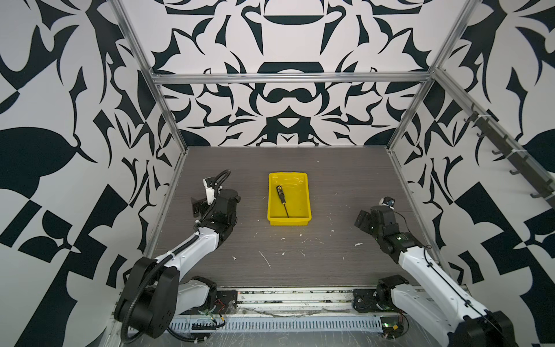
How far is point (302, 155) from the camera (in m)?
1.257
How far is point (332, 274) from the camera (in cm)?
81.3
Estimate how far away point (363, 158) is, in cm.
123.8
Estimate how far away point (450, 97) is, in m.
0.821
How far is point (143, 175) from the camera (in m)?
0.930
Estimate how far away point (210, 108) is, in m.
1.093
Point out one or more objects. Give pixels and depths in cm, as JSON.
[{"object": "black yellow screwdriver", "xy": [280, 190], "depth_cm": 101.8}, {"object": "yellow plastic bin", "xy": [295, 186], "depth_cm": 107.0}, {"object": "aluminium cage frame", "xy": [436, 76], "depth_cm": 89.8}]
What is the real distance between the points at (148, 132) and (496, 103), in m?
1.300
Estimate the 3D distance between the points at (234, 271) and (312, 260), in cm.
30.5
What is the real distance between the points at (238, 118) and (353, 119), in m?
0.602
